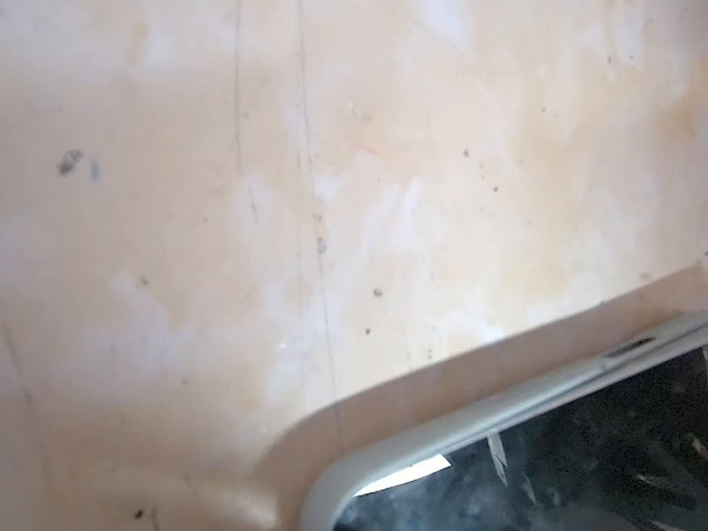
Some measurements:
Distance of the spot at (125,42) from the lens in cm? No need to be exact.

8 centimetres

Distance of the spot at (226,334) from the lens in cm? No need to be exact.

9 centimetres

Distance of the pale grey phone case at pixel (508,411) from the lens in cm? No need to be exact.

11 centimetres

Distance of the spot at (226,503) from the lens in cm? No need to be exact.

9 centimetres

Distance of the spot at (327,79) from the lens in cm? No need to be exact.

10 centimetres

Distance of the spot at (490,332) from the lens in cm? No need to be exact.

12 centimetres

